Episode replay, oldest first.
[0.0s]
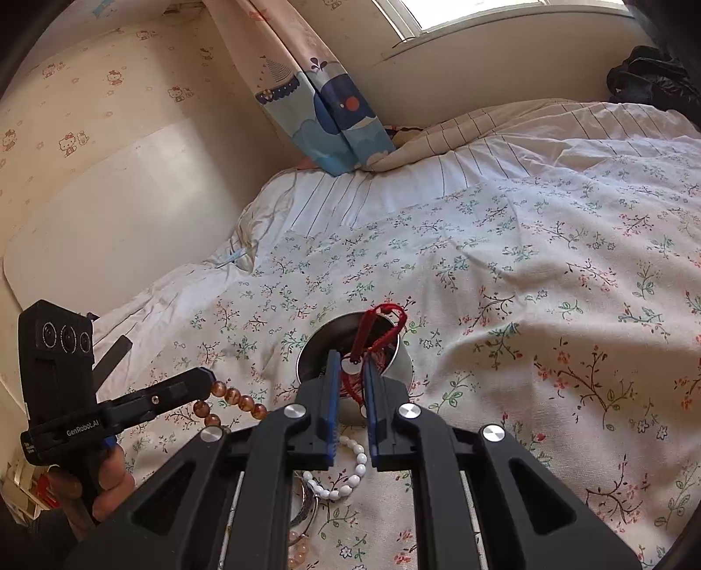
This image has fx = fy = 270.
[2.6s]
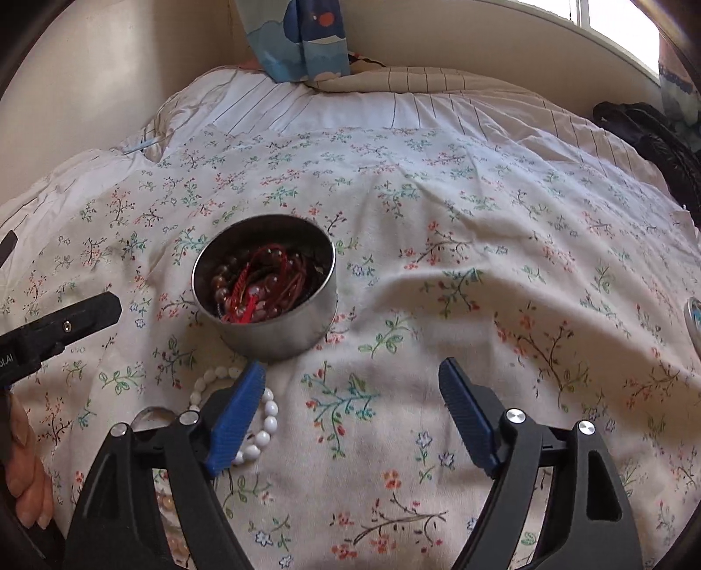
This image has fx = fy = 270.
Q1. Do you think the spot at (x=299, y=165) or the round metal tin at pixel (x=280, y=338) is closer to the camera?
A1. the round metal tin at pixel (x=280, y=338)

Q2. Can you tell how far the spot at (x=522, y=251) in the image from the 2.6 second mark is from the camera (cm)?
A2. 18.6 centimeters

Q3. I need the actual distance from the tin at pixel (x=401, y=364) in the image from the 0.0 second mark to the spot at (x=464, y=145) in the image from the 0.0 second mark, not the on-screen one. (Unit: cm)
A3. 72.5 centimeters

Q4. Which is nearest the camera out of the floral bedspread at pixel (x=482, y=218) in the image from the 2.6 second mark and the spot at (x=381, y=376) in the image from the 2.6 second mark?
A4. the spot at (x=381, y=376) in the image from the 2.6 second mark

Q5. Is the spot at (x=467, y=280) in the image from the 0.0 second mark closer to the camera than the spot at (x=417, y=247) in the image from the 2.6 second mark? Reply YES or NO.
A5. NO

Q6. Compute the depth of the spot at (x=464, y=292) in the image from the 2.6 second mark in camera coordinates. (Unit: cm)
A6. 16.8 centimeters

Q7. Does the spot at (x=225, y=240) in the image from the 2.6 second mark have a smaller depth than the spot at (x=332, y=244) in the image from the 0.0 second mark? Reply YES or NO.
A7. YES

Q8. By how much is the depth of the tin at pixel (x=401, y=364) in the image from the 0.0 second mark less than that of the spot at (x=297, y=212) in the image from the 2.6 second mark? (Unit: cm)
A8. 4.6 centimeters

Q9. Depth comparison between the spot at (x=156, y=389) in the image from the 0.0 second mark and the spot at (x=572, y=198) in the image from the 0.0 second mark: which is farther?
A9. the spot at (x=572, y=198) in the image from the 0.0 second mark

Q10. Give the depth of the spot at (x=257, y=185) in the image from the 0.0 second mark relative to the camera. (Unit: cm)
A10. 105.9 centimeters

